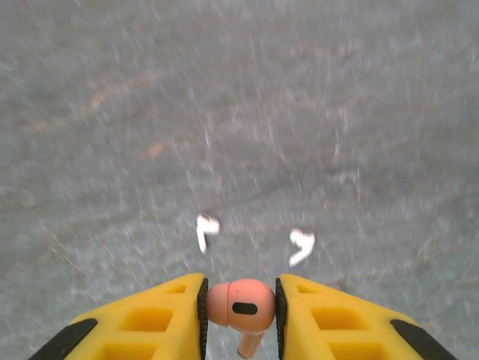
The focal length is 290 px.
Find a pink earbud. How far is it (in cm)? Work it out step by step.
Location: (243, 307)
Edges: (221, 283), (264, 333)
Size in the image = √((264 − 221)² + (333 − 283)²) = 66 px
True size ≈ 1.9 cm
Distance = focal length × true size ÷ size in the image = 290 × 1.9 ÷ 66 = 8.3 cm
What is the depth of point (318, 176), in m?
0.289
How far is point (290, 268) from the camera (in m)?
0.265
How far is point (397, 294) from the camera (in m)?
0.245
